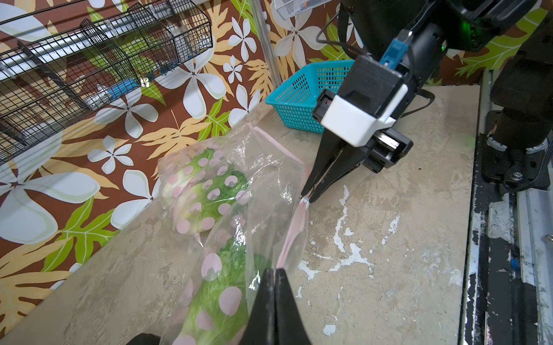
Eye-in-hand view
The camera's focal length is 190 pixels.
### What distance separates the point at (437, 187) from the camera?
35.4 centimetres.

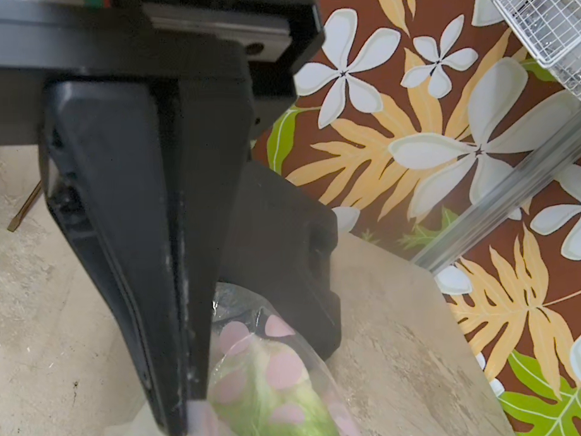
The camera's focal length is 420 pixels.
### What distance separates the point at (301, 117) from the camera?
64.4 centimetres.

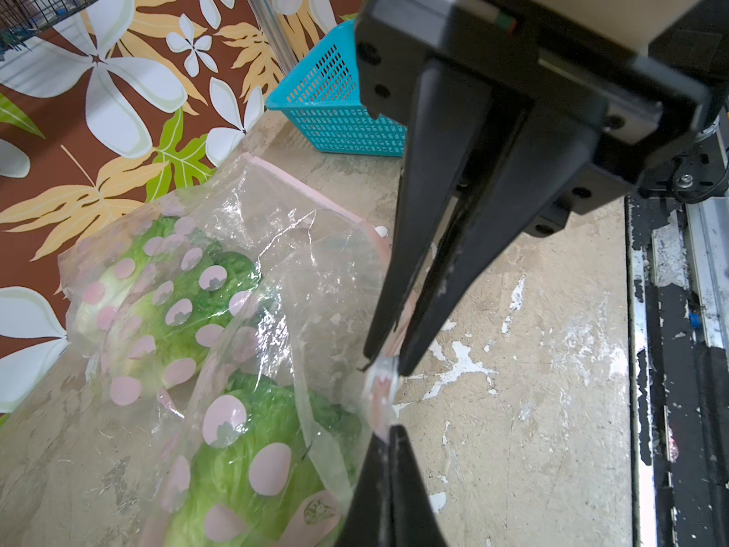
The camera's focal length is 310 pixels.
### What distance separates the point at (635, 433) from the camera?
21.1 centimetres.

